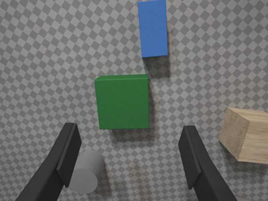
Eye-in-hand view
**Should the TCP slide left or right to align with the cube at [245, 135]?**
Hmm, right.

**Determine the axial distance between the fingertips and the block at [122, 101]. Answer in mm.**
Approx. 55 millimetres.

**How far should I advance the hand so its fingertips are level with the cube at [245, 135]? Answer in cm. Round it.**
Roughly 3 centimetres ahead of the tips.

